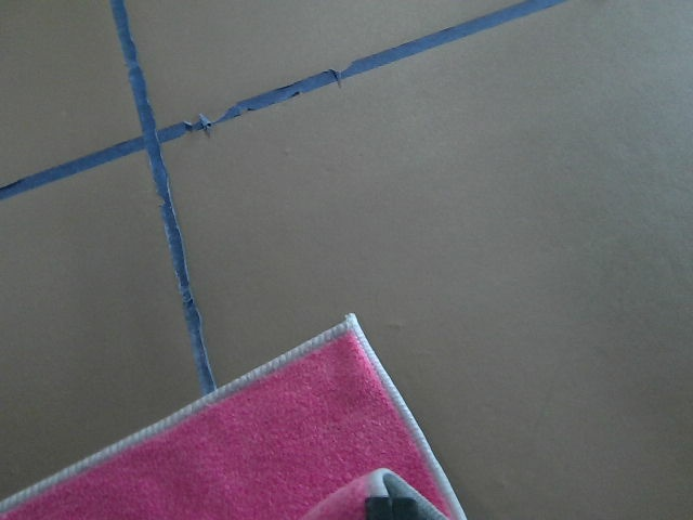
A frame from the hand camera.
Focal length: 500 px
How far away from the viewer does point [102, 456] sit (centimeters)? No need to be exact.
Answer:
27cm
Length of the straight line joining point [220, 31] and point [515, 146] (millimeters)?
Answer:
214mm
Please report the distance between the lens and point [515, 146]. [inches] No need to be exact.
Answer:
12in
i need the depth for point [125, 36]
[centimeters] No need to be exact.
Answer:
35cm
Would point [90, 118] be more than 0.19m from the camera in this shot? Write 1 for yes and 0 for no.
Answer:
1
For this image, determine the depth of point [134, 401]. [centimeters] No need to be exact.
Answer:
27cm
